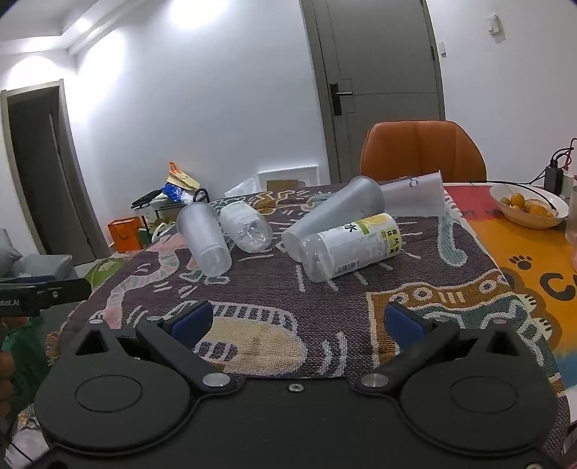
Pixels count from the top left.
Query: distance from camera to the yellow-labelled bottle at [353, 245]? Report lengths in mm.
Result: Roughly 322 millimeters from the viewpoint.
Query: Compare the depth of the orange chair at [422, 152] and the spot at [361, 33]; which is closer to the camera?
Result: Going with the orange chair at [422, 152].
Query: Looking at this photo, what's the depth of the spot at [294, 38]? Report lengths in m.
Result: Somewhere near 1.445 meters.
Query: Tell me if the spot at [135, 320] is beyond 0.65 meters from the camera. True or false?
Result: false
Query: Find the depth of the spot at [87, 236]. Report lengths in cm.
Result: I'd estimate 226.5 centimeters.
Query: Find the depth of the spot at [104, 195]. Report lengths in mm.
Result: Roughly 2241 millimeters from the viewpoint.
